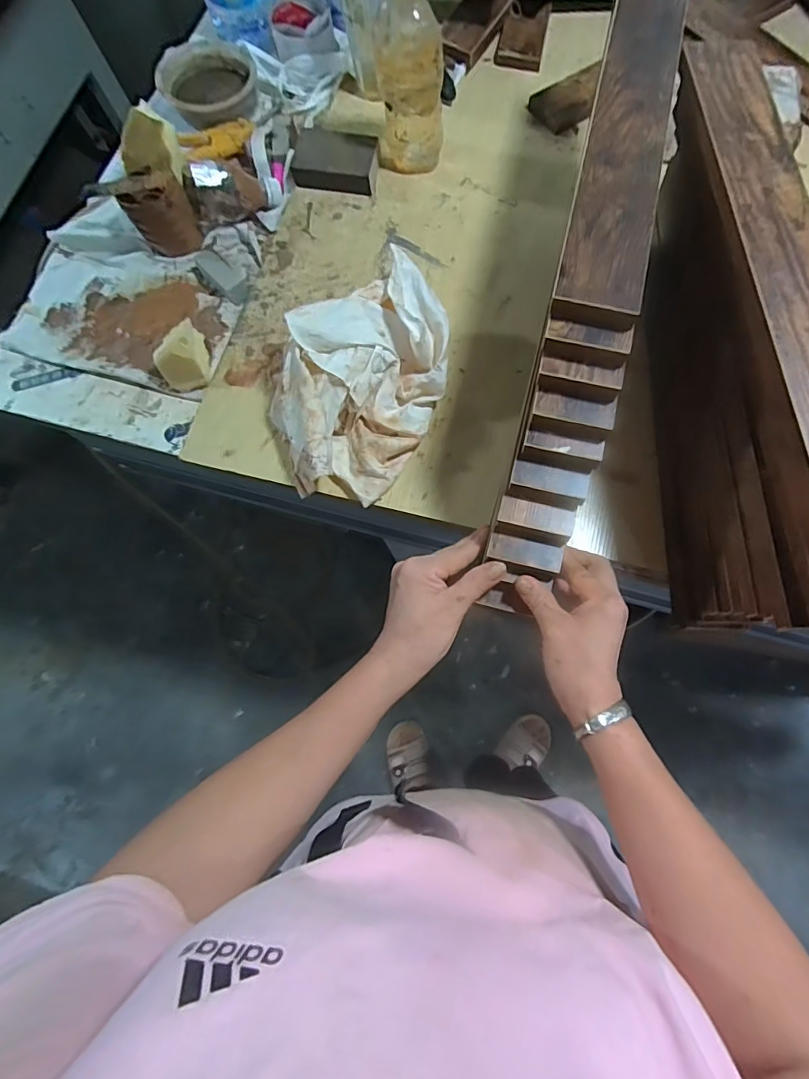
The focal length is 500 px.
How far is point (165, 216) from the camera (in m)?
0.55
